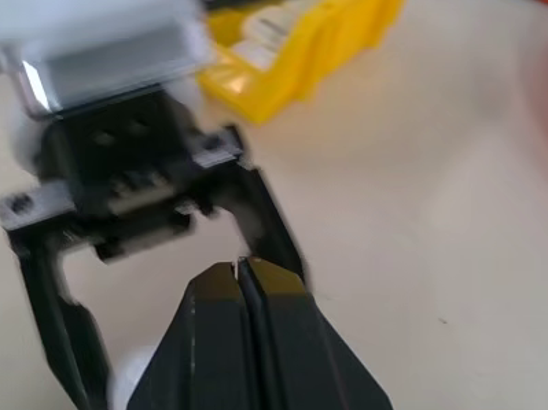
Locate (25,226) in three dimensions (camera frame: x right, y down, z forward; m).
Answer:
(-0.071, 0.006, 0.148)

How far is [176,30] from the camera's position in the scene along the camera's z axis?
0.448 feet

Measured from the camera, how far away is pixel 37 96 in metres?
0.13

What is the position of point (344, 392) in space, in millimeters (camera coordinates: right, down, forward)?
(8, 22, 63)

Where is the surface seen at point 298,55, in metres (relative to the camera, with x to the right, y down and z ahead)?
(0.015, -0.093, 0.348)

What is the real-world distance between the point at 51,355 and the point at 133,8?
0.09 m

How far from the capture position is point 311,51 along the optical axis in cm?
36.2

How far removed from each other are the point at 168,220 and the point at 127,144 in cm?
3.6

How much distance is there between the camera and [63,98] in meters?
0.13

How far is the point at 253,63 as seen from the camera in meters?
0.40

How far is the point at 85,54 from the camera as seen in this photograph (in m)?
0.13

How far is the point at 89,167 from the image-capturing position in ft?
0.48

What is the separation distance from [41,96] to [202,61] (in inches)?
1.69

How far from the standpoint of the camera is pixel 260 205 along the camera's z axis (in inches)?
6.60

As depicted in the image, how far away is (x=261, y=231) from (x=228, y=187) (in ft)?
0.06

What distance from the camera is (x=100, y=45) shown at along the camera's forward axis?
0.13 m

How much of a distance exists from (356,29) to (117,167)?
30.4 cm
